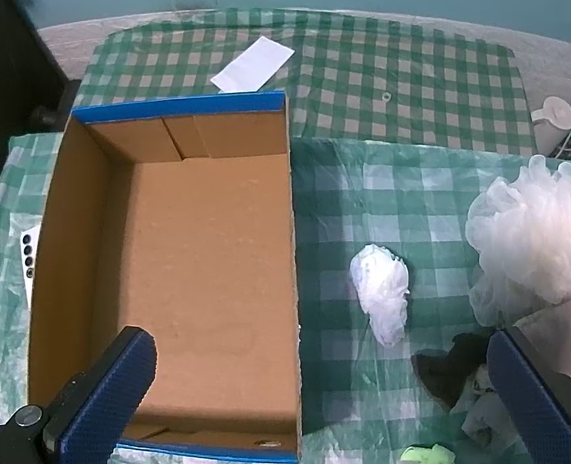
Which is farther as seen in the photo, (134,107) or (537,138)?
(537,138)

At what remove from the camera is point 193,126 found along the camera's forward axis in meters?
0.390

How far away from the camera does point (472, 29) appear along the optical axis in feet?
2.870

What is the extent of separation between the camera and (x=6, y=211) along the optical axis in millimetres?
439

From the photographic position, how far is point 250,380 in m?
0.368

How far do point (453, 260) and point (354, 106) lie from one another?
0.554 metres

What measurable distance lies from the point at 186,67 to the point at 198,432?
85.3 cm

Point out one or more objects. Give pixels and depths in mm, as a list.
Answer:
- empty cardboard box [202,256]: 412 mm

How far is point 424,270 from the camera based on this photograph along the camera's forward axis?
0.397 m

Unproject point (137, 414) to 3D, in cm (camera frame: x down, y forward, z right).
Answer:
(18.3, 35.7, -15.0)

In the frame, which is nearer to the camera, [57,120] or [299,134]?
[299,134]

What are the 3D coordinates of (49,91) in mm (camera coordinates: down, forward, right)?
(-444, 1112, -786)

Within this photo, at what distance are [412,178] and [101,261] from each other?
0.357 m

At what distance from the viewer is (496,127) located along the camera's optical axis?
0.820 m

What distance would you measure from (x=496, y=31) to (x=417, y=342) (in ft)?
2.955

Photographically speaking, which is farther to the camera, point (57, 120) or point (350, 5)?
point (57, 120)

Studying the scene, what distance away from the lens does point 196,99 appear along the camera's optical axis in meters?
0.348

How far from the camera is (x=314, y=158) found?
0.445 meters
